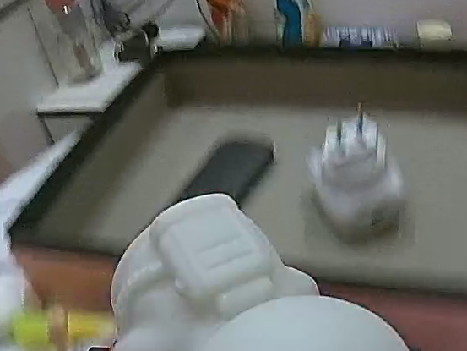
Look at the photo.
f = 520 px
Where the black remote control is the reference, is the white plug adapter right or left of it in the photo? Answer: right
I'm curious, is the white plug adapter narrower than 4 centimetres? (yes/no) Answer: no
